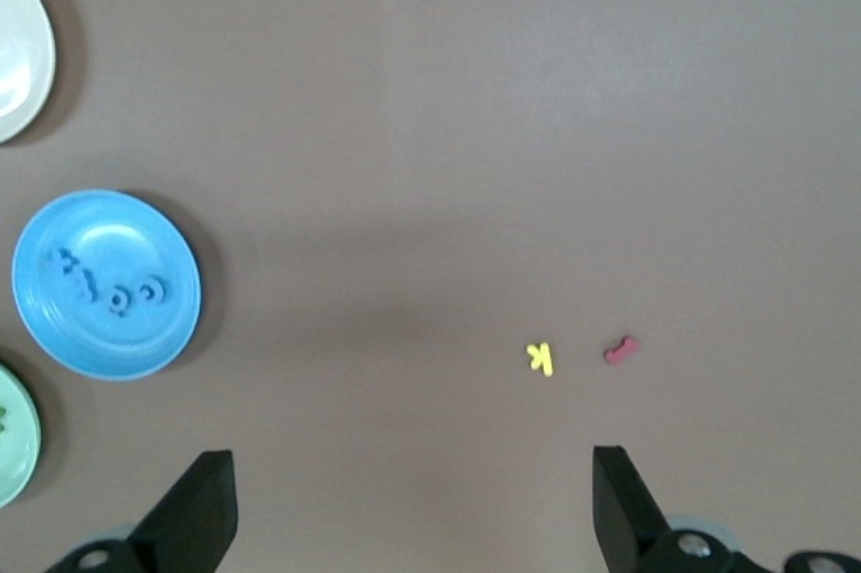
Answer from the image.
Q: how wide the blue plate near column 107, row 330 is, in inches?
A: 7.8 in
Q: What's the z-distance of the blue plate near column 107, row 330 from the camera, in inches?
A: The blue plate near column 107, row 330 sits about 25.3 in away.
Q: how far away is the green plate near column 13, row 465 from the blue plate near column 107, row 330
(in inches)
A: roughly 7.9 in
